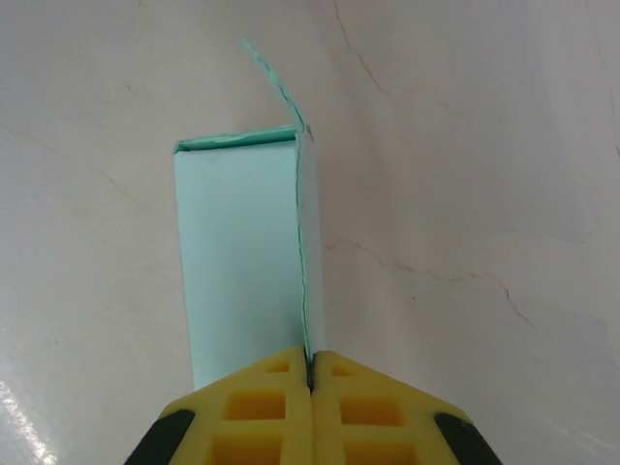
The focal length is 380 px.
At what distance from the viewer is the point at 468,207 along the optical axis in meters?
0.280

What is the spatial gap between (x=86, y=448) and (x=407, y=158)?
0.254 m

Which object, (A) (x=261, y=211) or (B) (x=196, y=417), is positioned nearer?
(B) (x=196, y=417)

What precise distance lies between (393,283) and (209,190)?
0.183 metres

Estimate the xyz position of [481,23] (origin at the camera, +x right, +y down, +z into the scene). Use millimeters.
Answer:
(125, -150, 270)

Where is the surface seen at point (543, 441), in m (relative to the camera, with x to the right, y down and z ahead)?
(0.208, 0.184, 0.333)

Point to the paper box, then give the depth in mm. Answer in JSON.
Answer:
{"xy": [242, 261], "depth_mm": 109}

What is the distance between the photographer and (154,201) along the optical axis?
0.203 meters

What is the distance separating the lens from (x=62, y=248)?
0.189 metres

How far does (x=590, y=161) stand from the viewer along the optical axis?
323 mm

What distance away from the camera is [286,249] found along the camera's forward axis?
10.7 centimetres

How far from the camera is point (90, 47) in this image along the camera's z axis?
0.186 metres

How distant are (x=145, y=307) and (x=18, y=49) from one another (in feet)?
0.452

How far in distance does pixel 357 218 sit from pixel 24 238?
0.598 feet

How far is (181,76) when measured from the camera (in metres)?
0.202

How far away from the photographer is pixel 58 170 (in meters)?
0.186

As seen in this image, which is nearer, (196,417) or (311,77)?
(196,417)

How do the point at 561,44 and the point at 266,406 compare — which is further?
the point at 561,44
